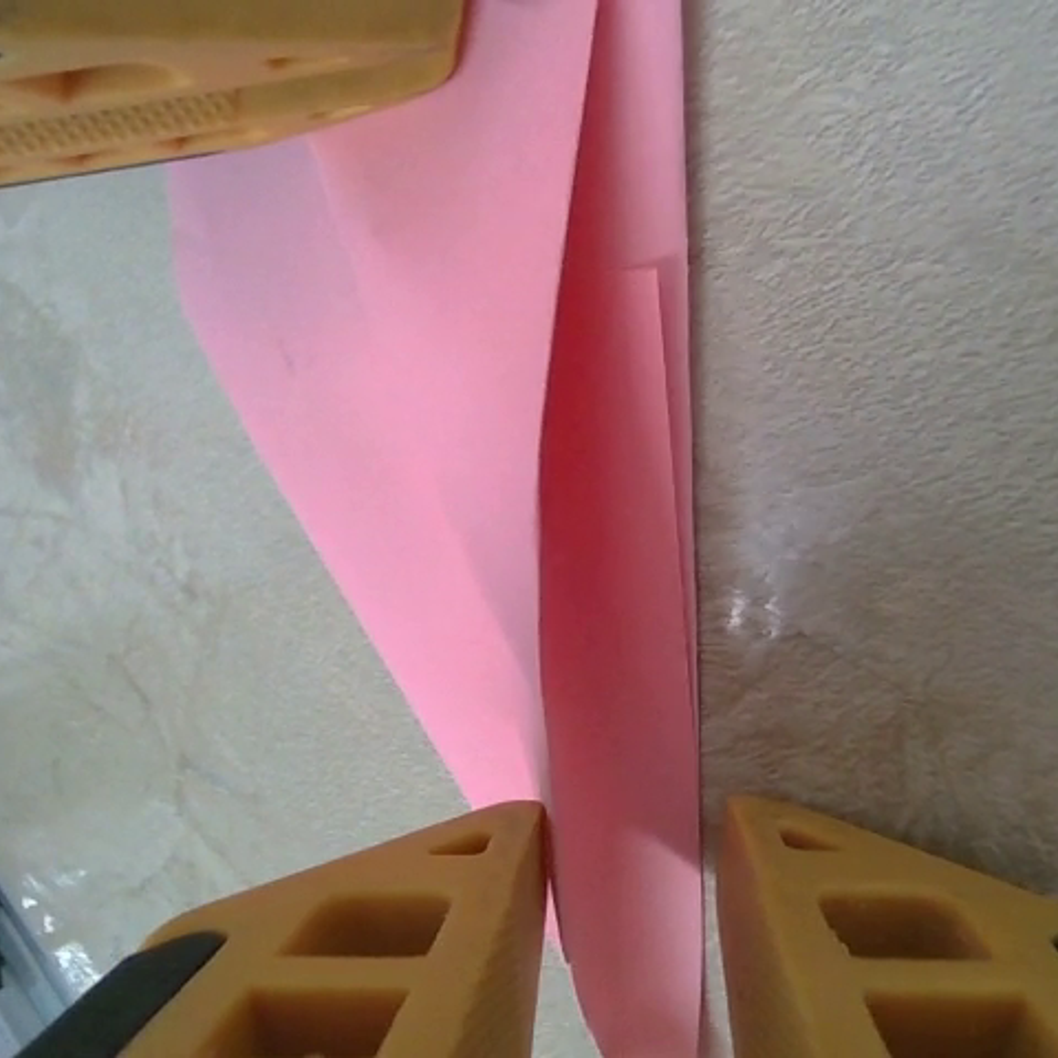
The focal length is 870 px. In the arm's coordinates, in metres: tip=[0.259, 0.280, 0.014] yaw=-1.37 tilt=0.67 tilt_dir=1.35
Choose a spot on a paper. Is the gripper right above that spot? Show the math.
Paper: pixel (415, 285)
Spot straight below the gripper: (657, 823)
Gap right in the image ≈ -0.033 m
Gap up in the image ≈ 0.059 m
Image right, in the arm's axes = (cos(yaw), sin(yaw)) = (cos(-1.37), sin(-1.37)) = (0.199, -0.980)
Image up, in the arm's axes = (-sin(yaw), cos(yaw)) = (0.980, 0.199)
Move = gap right × image right + gap up × image up = -0.033 × (0.199, -0.980) + 0.059 × (0.980, 0.199) = (0.051, 0.044) m
Goal = tip + move = (0.259, 0.280) + (0.051, 0.044) = (0.310, 0.324) m
Length of the move = √(0.051² + 0.044²) = 0.067 m
Lined up (within 0.02 m)? 0.067 ≥ 0.02, so no
